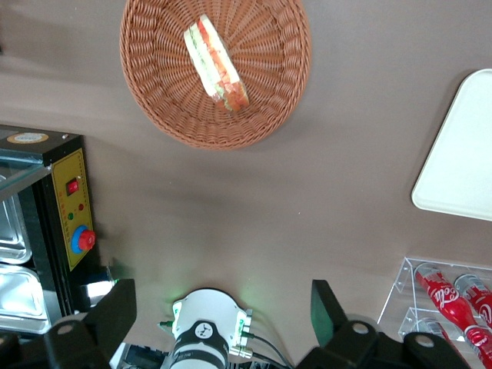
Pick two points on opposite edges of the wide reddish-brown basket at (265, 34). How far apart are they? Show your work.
Actual size ≈ 28.9 cm
Edges: (124, 74), (307, 74)
Size in pixels = 307 − 124 = 183 px
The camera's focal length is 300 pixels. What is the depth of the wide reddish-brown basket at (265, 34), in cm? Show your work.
Depth = focal length × actual size ÷ size in pixels = 300 × 28.9 ÷ 183 = 47.4 cm
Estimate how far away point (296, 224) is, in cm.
63.8
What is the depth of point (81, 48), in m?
0.511
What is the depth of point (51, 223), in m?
0.516
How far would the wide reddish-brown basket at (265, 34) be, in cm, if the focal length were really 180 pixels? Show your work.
Depth = focal length × actual size ÷ size in pixels = 180 × 28.9 ÷ 183 = 28.4 cm
